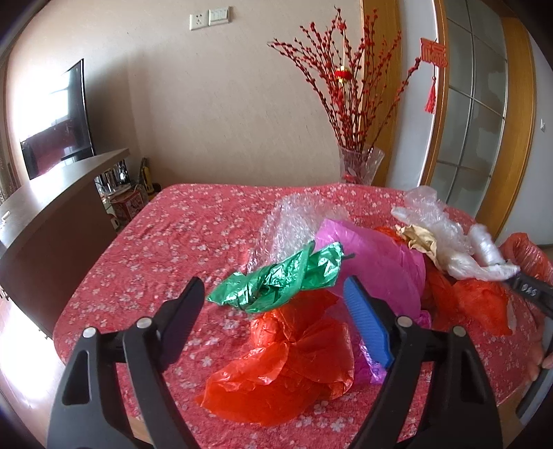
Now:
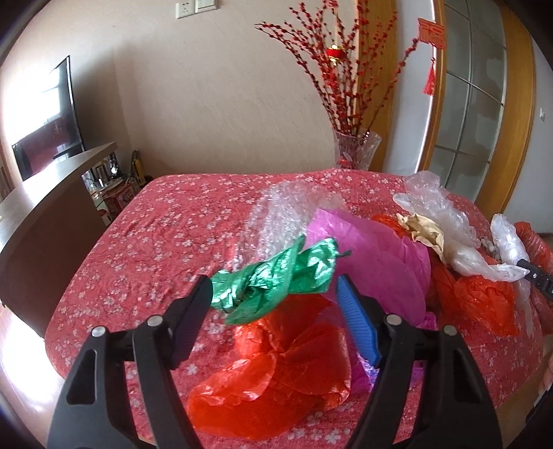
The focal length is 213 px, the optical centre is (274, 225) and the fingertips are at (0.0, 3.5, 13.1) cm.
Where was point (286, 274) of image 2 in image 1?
[299, 273]
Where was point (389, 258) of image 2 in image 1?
[387, 262]
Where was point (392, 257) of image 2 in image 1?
[391, 261]
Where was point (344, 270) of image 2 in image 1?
[348, 270]
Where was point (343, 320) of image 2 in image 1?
[348, 317]
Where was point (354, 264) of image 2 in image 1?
[357, 266]
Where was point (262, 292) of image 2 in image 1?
[276, 290]
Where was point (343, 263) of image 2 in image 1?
[348, 265]
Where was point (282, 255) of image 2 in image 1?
[294, 257]
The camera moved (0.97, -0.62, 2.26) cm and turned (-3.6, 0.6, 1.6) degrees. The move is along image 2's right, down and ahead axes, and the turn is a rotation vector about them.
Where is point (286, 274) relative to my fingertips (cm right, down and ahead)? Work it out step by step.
Same point in image 1: (299, 273)
Lens distortion: small
With the camera's turn undone = (299, 273) rotated by (3.6, -0.6, -1.6) degrees = (298, 258)
Parallax in y = 258 - 274 = -16 px
Pixels from centre = 258 - 225 = 33 px
Depth = (focal length * move down - pixels from centre * move ahead) / parallax = (213 * (-0.62) - 33 * 2.26) / (-16) = (-132.06 - 74.58) / (-16) = -206.64 / (-16) = 12.9 cm
Right of the camera = (x - centre x) * depth / focal length = (286 - 274) * 12.9 / 213 = 0.7 cm
Down from the camera = (y - centre y) * depth / focal length = (274 - 225) * 12.9 / 213 = 3.0 cm
From the fingertips = (right, down, depth) - fingertips = (0.7, 3.0, 12.9) - (0.0, 3.5, 13.1) = (0.7, -0.5, -0.2) cm
Between the fingers? yes
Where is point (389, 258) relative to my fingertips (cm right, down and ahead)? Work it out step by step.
Same point in image 1: (387, 262)
Lens distortion: large, but it has little effect on this depth
With the camera's turn undone = (387, 262) rotated by (3.6, -0.6, -1.6) degrees = (384, 245)
Parallax in y = 245 - 258 = -13 px
Pixels from centre = 245 - 225 = 20 px
Depth = (focal length * move down - pixels from centre * move ahead) / parallax = (213 * (-0.62) - 20 * 2.26) / (-13) = (-132.06 - 45.2) / (-13) = -177.26 / (-13) = 13.6 cm
Right of the camera ≈ 8.2 cm
Down from the camera ≈ 2.4 cm
From the fingertips = (right, down, depth) - fingertips = (8.2, 2.4, 13.6) - (0.0, 3.5, 13.1) = (8.2, -1.1, 0.5) cm
Between the fingers? no
